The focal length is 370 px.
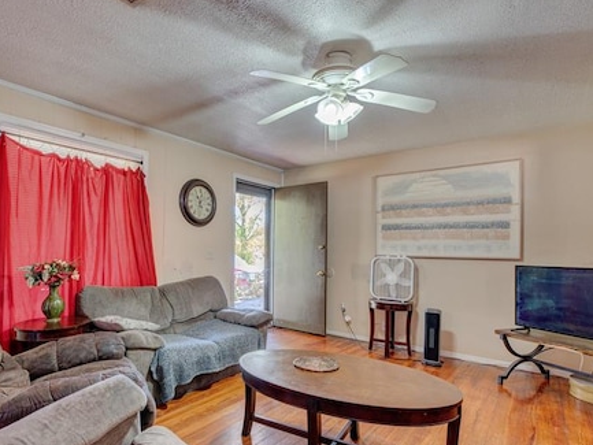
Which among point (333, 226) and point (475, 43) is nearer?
point (475, 43)

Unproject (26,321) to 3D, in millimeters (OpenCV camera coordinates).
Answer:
(-2055, 751, 2598)

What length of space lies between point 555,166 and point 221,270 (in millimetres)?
3689

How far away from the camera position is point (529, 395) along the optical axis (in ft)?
10.3

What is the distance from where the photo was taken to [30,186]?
8.97ft

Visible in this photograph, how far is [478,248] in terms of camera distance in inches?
160

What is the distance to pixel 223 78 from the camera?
263 cm

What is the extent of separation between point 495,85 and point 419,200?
69.9 inches

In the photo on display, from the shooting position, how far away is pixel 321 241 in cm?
502

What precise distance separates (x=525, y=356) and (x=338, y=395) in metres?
2.52

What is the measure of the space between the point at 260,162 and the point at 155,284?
2351 mm

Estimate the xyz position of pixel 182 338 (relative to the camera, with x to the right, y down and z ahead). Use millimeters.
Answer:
(-978, 996, 3007)

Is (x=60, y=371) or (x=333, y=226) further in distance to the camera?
(x=333, y=226)

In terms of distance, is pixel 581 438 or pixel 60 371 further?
pixel 581 438

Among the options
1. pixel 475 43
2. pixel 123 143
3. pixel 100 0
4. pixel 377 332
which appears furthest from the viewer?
pixel 377 332

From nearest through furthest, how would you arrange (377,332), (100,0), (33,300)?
(100,0) → (33,300) → (377,332)

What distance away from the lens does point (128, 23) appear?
1.98 meters

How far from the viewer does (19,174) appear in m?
2.67

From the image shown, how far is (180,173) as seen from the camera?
4.01 m

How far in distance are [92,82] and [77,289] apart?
1.67 m

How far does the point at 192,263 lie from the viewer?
411cm

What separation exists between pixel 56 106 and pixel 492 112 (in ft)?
12.1

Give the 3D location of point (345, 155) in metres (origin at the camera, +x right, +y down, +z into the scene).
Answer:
(0.61, -0.85, 4.85)
